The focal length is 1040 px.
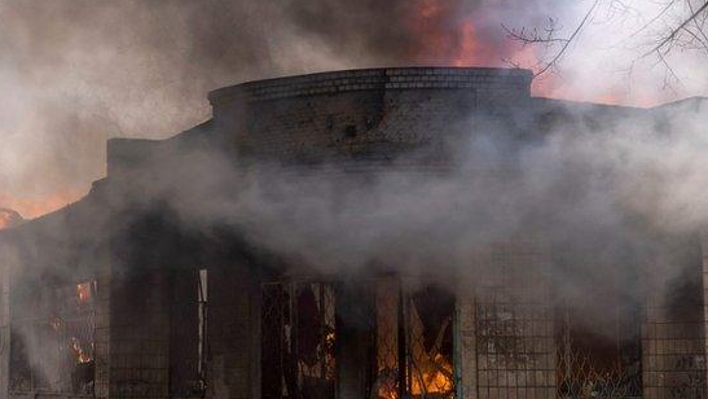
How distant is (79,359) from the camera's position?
727 inches

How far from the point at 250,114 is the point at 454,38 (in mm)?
4814

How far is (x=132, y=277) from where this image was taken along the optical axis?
16.4m

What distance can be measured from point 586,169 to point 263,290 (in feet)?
15.6

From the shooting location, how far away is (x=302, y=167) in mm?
13574

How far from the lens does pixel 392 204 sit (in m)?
13.4

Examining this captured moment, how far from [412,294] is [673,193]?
3695mm

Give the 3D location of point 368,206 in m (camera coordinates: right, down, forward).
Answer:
(0.19, 0.09, 13.50)

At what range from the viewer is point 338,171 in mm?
13356

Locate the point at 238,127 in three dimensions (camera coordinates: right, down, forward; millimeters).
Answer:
(-1627, -1018, 14910)

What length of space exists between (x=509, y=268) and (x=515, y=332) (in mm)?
828

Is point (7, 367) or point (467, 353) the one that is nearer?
point (467, 353)

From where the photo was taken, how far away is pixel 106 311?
16.3m

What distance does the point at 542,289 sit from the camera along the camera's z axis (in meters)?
13.4

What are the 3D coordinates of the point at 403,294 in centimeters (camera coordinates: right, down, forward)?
(65, 126, 1368)

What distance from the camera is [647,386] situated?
13.7 metres

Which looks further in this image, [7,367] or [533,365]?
[7,367]

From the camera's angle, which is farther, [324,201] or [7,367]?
[7,367]

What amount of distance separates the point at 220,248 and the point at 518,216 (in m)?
4.35

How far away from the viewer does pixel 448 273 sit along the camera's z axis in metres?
13.6

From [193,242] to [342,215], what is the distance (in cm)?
293
